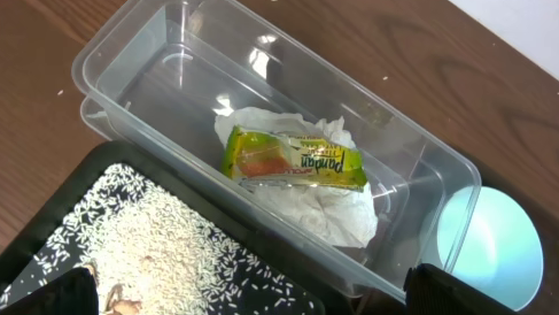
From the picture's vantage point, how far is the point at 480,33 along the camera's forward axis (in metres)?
0.526

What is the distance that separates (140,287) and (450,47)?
469 mm

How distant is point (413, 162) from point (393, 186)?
0.178ft

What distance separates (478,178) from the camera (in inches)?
12.83

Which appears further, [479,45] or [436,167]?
[479,45]

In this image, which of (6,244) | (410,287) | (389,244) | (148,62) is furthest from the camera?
(389,244)

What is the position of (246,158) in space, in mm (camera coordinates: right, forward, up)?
(-31, 335, -1)

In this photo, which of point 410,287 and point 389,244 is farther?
point 389,244

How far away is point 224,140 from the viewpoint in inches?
13.71

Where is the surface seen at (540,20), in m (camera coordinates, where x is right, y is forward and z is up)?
(0.329, 0.495, 0.174)

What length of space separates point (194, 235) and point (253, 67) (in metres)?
0.176

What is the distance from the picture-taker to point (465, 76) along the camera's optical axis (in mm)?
498

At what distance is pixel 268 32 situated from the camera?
1.037 feet

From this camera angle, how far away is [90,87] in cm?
25.3

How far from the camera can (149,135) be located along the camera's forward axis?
0.909ft

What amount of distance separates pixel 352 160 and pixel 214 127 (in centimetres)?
14.2

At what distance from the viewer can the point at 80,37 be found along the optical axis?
364 millimetres

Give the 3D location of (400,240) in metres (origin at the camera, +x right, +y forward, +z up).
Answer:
(0.121, 0.388, -0.084)

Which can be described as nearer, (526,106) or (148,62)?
(148,62)

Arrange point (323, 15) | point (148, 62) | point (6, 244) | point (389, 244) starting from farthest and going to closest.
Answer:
1. point (323, 15)
2. point (389, 244)
3. point (148, 62)
4. point (6, 244)

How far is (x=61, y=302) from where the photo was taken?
7.9 centimetres

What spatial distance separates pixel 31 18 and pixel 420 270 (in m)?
0.421

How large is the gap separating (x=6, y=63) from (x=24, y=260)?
18.8 cm
